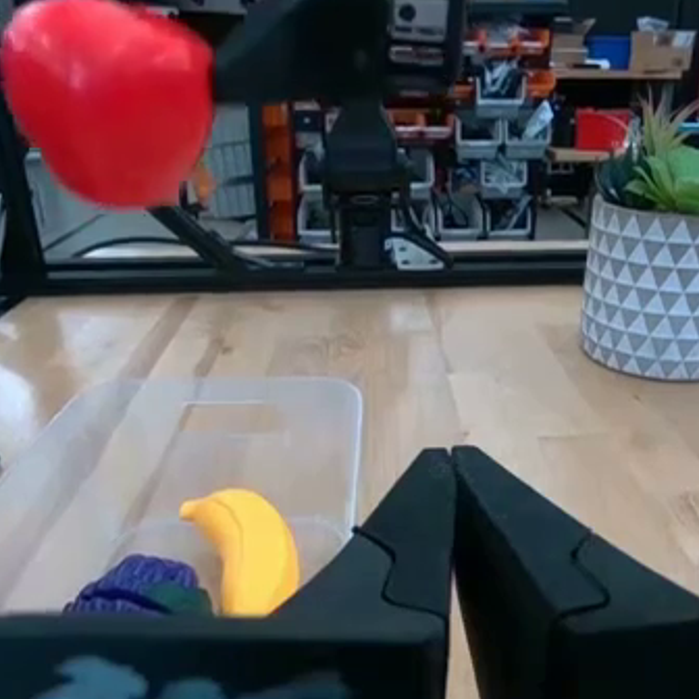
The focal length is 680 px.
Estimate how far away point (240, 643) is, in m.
0.034
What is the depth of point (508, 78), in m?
1.992
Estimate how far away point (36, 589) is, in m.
0.312
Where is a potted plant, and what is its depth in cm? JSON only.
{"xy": [685, 206], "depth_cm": 46.0}
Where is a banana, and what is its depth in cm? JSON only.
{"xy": [234, 514], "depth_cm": 31.0}
